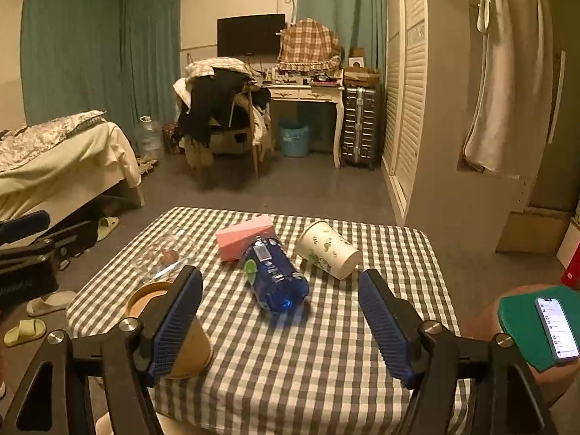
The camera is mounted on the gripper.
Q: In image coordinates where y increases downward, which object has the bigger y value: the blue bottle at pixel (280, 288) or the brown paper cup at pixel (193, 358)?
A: the brown paper cup
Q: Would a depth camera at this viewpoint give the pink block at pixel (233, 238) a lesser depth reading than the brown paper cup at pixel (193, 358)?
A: no
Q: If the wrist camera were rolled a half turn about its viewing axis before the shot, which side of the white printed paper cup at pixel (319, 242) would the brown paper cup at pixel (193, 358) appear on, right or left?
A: right
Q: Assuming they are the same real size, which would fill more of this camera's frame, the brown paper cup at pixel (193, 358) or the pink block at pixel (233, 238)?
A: the brown paper cup
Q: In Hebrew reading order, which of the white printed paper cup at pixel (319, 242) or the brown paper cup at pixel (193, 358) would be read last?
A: the brown paper cup
